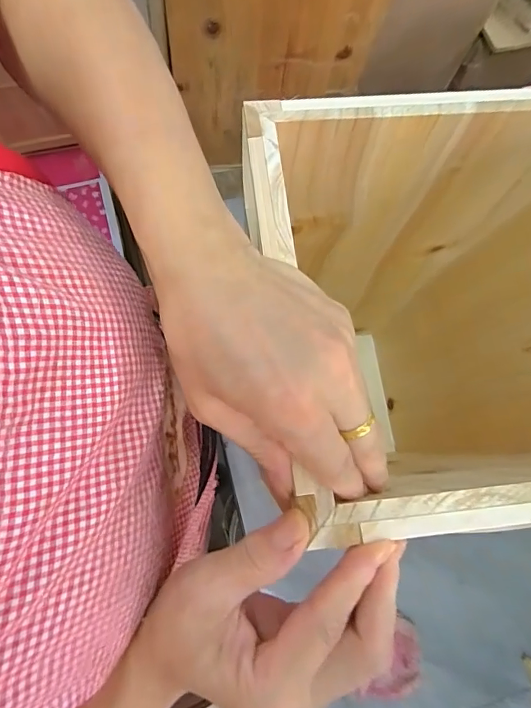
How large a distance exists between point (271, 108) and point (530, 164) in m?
0.205

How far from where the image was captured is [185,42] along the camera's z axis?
55.3cm

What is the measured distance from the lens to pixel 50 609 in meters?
0.182

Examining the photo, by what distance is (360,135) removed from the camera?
29.0 cm

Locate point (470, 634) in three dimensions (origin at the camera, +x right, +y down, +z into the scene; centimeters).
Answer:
(27.1, 37.1, 63.6)

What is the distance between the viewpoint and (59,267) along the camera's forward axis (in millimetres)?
189

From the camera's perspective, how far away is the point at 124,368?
210 millimetres

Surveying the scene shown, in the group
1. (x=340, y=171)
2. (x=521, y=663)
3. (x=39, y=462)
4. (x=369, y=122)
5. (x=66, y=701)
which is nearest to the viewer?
(x=39, y=462)

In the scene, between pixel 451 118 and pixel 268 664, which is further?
pixel 451 118

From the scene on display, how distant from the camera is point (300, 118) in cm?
27.4

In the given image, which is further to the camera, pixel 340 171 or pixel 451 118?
pixel 340 171

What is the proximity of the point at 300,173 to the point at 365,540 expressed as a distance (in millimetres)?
248

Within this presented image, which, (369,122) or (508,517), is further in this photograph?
(369,122)

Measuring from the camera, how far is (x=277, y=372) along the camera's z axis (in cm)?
17.8

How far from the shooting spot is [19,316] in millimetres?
163

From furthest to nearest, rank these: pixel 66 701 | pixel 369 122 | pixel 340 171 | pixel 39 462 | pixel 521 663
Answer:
pixel 521 663 > pixel 340 171 > pixel 369 122 > pixel 66 701 > pixel 39 462

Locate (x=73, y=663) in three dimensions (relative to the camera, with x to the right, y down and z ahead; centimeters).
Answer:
(-8.3, 13.2, 19.5)

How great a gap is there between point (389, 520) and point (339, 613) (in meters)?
0.046

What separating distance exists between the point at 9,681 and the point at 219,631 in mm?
88

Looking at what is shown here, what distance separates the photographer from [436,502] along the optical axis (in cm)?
22.4

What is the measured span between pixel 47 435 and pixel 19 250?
0.075m

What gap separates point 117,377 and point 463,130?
27.5cm

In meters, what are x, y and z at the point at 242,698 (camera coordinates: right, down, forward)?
(-0.011, 0.145, 0.198)
